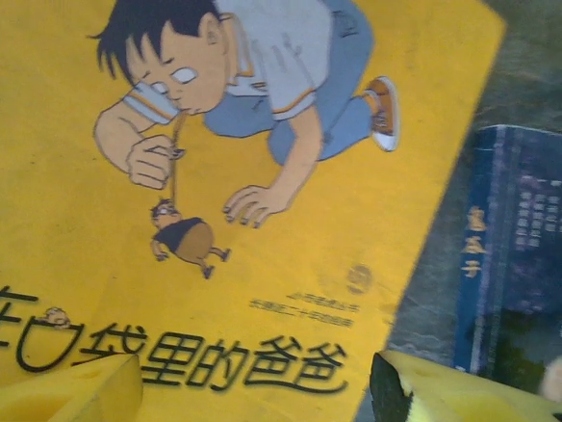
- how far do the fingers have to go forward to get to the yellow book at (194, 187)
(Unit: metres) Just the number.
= 0.030
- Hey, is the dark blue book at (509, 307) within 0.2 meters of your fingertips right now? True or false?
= true
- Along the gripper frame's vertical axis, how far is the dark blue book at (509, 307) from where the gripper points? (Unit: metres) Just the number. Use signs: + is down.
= 0.024
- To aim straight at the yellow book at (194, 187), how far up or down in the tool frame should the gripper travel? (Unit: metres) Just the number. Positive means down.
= -0.038
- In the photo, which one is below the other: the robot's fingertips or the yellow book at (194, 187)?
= the robot's fingertips
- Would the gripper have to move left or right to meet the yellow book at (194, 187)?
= left
